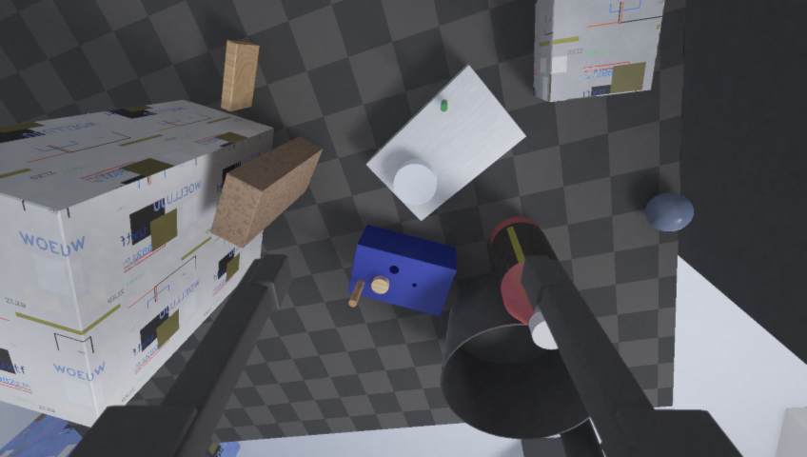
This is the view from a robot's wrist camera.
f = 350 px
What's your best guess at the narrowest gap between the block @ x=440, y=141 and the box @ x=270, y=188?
about 56 millimetres
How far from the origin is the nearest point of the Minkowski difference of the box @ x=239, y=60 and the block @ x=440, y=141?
about 142 millimetres
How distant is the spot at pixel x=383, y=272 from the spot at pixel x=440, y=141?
about 156 millimetres
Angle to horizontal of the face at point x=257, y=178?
about 90 degrees
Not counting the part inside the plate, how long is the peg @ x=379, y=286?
about 7 millimetres
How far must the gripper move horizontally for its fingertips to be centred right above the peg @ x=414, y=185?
about 30 millimetres
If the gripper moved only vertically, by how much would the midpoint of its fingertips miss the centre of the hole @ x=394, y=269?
about 132 millimetres
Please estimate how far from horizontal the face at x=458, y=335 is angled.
about 84 degrees
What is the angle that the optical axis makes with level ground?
about 63 degrees
